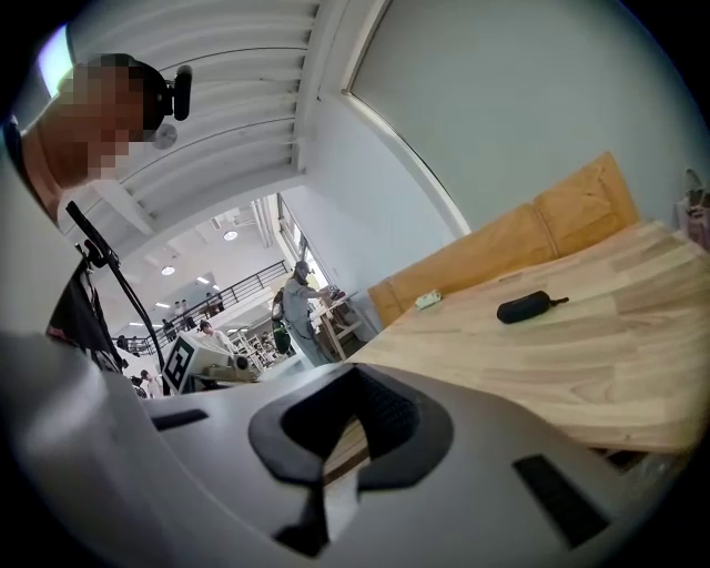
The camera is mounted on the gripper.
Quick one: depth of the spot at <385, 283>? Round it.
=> 60 inches.
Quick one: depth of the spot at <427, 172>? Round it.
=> 37 inches.
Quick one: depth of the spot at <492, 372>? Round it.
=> 11 inches.
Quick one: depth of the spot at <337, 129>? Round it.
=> 44 inches.
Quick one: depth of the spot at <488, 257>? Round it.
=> 28 inches.
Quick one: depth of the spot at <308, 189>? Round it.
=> 79 inches.
